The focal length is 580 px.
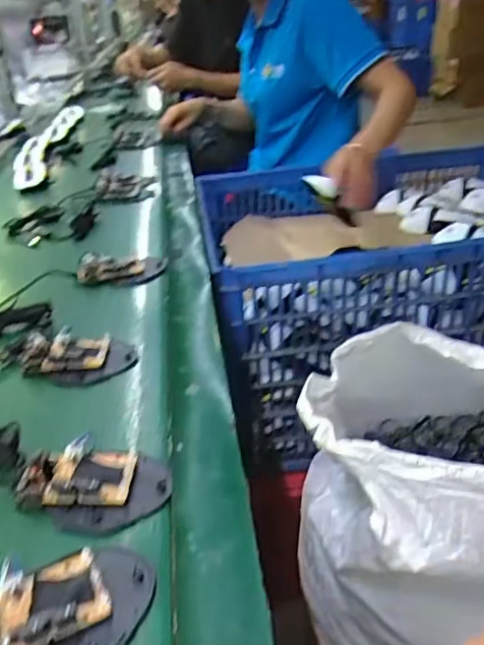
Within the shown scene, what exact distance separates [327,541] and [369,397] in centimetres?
20.0

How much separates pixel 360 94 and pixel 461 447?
2.510ft

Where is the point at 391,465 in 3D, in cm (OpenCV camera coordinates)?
(10.8, 10.4, 42.4)

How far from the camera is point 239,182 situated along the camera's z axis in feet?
3.916

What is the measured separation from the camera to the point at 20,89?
184.2 cm

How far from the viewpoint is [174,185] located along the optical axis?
107.3 centimetres

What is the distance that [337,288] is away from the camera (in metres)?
0.859

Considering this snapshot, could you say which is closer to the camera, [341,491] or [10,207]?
[341,491]

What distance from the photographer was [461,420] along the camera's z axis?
0.738 meters

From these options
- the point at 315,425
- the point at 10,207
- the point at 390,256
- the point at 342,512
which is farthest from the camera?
the point at 10,207

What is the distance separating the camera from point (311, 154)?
1304 mm

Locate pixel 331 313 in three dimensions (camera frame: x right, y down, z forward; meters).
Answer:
(0.132, -0.013, 0.870)

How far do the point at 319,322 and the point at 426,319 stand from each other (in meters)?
0.168

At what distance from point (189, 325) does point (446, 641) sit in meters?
0.353

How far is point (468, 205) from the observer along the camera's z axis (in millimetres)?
1091

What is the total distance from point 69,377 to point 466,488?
33.8 centimetres

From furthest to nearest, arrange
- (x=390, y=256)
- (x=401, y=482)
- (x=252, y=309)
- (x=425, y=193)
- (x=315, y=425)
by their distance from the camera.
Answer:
(x=425, y=193) → (x=252, y=309) → (x=390, y=256) → (x=315, y=425) → (x=401, y=482)

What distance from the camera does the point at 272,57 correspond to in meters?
1.318

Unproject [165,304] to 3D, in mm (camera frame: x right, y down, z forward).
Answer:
(-83, -19, 623)

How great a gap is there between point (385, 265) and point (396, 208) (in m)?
0.367

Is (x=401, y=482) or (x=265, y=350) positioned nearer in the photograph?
(x=401, y=482)

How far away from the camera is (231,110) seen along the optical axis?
1.511 m
